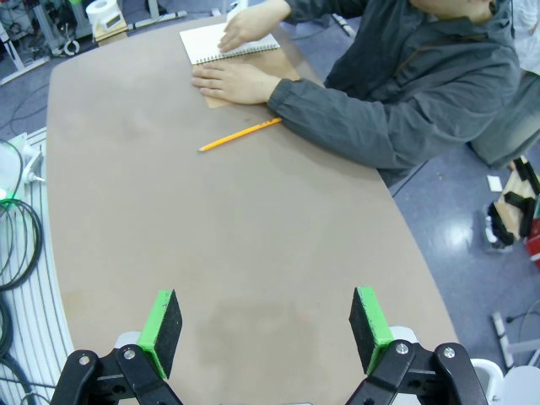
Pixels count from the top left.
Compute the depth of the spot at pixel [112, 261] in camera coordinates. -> About 43.2 cm.
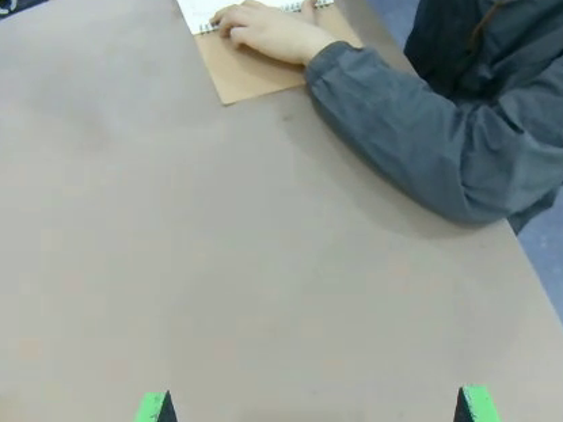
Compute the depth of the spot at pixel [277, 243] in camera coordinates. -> About 49.8 cm.
